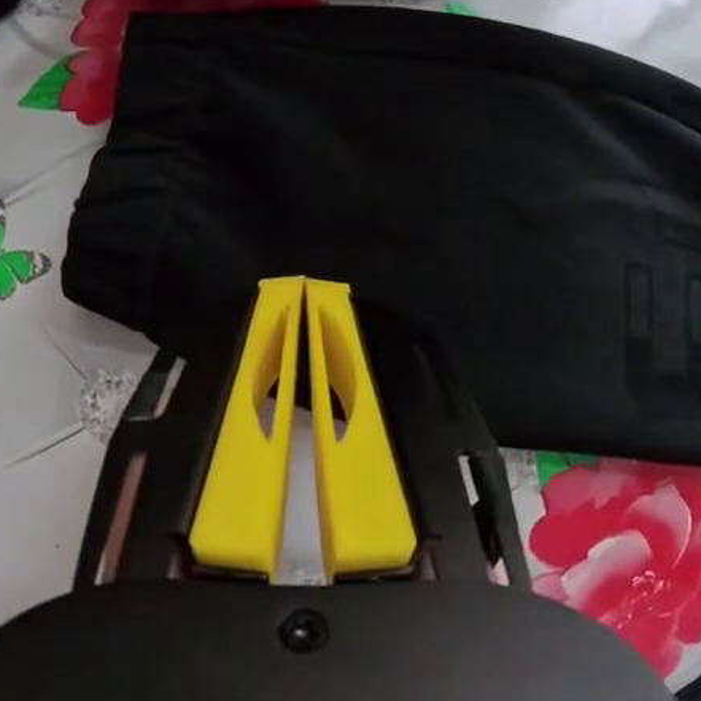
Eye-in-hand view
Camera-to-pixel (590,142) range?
20.5 cm.
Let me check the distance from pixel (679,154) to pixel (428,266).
17.8 cm.
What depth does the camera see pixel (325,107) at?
18.9 cm.
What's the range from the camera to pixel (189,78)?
17.8 cm.
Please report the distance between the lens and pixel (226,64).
18.2 cm.
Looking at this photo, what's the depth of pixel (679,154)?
20.7 cm.
